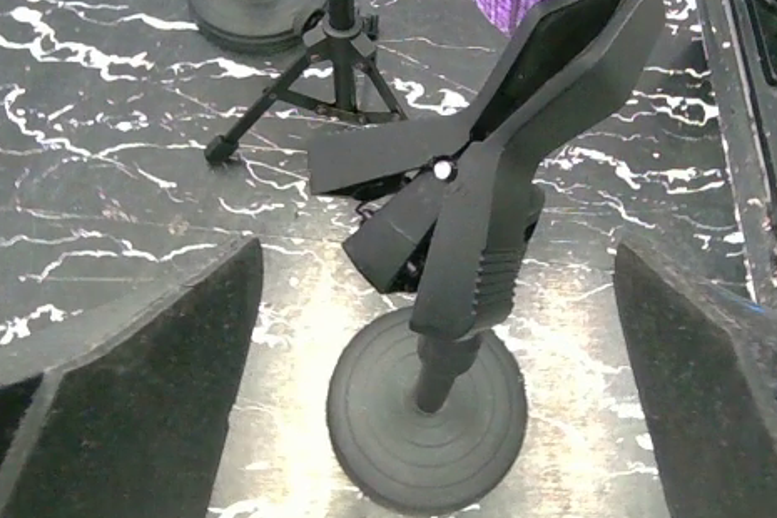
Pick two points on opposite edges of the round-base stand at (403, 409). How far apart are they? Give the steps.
True size: about 10.9 cm
Endpoints: (330, 388), (521, 444)
Apparent size = sqrt((521 - 330)^2 + (444 - 388)^2) = 199 px
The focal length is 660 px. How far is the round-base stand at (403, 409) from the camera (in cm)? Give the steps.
Distance from the camera = focal length * true size / apparent size = 660 * 10.9 / 199 = 36.2 cm
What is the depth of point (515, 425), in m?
0.36
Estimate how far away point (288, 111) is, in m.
0.45
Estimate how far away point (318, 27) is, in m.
0.37
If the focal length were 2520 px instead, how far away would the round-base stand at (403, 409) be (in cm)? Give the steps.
Distance from the camera = focal length * true size / apparent size = 2520 * 10.9 / 199 = 138.0 cm
